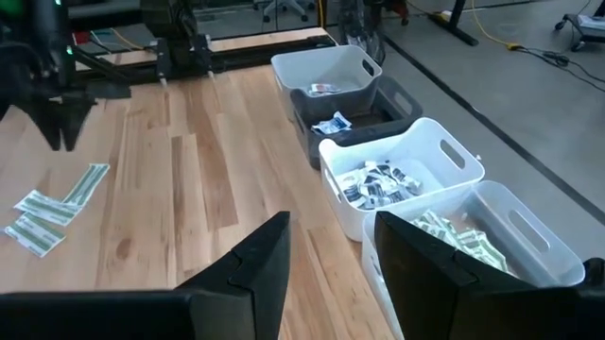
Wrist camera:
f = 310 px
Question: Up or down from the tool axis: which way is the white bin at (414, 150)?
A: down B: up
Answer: A

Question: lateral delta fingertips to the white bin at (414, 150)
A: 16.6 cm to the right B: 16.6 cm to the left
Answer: A

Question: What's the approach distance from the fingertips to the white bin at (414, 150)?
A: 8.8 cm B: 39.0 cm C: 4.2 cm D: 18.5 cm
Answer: B

